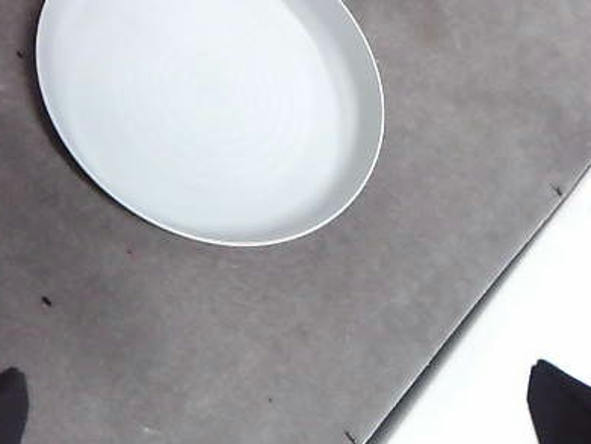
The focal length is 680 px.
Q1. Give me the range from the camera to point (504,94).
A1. Point (504,94) sits 461 mm from the camera.

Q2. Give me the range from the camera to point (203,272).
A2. Point (203,272) sits 337 mm from the camera.

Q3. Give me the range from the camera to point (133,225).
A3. Point (133,225) sits 330 mm from the camera.

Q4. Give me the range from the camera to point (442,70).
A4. Point (442,70) sits 445 mm from the camera.

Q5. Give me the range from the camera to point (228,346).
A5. Point (228,346) sits 331 mm from the camera.

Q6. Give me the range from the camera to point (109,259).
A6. Point (109,259) sits 320 mm from the camera.

